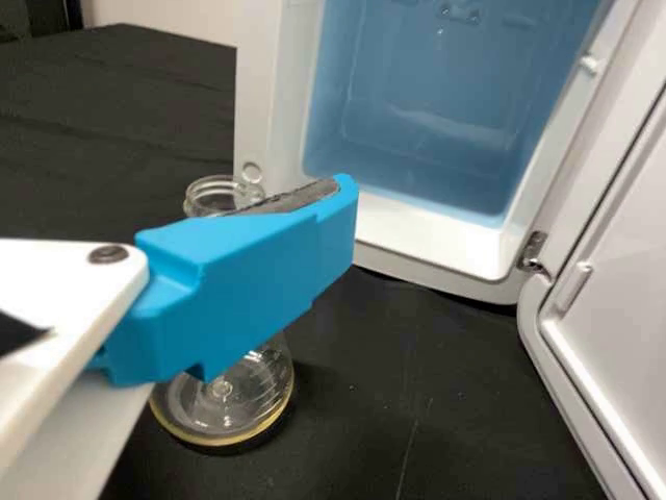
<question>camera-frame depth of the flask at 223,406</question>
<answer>0.245 meters</answer>
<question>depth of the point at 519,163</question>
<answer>0.447 meters</answer>
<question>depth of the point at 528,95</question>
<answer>0.469 meters</answer>
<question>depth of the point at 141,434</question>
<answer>0.245 meters</answer>
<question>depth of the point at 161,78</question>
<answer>0.748 meters</answer>
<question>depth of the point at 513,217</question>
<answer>0.390 meters</answer>
